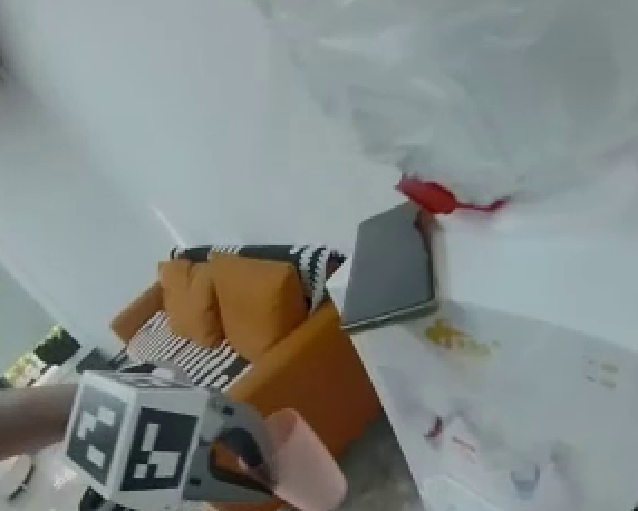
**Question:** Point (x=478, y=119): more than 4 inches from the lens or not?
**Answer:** yes

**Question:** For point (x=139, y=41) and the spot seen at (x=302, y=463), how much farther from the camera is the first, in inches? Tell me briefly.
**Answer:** Estimated 22.9 inches.

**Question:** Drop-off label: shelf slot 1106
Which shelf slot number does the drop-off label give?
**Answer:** The label gives shelf slot 1106.

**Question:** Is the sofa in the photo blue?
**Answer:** No, the sofa is orange.

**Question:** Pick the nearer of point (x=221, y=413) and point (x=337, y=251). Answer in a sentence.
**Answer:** That would be point (x=221, y=413).

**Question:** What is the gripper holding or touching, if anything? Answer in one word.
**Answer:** Cup

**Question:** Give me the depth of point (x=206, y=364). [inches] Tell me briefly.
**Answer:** Looks like 47.4 inches.

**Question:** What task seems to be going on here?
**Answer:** Someone seems to be using a hand-held gripper to pick up or move an item near a white table.

